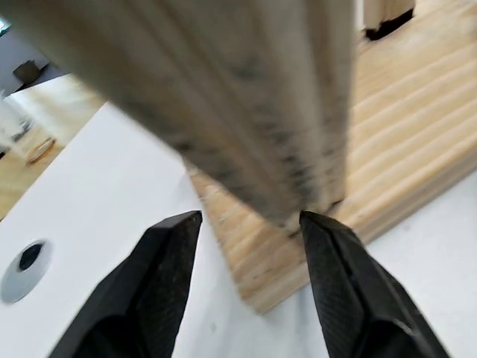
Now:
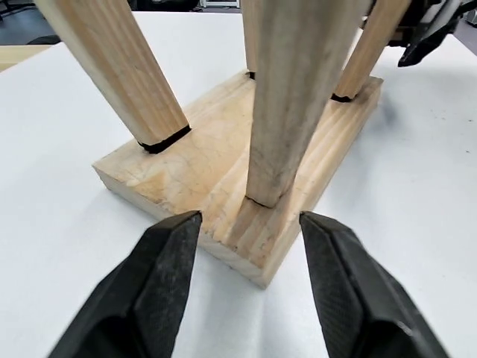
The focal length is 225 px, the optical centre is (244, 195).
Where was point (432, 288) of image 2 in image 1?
out of view
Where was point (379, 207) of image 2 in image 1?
out of view
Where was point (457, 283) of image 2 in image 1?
out of view
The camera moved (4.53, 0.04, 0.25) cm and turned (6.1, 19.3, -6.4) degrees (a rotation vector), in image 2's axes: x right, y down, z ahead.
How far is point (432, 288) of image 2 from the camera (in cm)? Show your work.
In image 1: out of view, so can't triangulate
Depth ≈ 12.4 cm
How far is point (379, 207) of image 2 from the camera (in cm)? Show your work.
In image 1: out of view, so can't triangulate
Depth ≈ 15.9 cm
